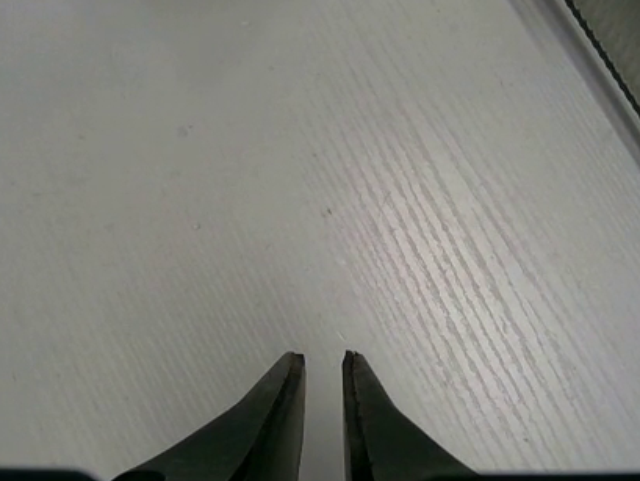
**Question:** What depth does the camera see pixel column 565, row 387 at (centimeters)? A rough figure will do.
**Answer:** 23

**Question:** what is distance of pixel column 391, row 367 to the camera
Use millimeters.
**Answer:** 236

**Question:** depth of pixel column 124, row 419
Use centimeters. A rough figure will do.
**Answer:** 24

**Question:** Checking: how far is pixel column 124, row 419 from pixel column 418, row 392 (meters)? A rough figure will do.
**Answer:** 0.12

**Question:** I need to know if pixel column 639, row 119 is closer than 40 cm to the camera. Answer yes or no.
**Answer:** Yes

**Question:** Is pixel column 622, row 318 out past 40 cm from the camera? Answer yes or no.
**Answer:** No

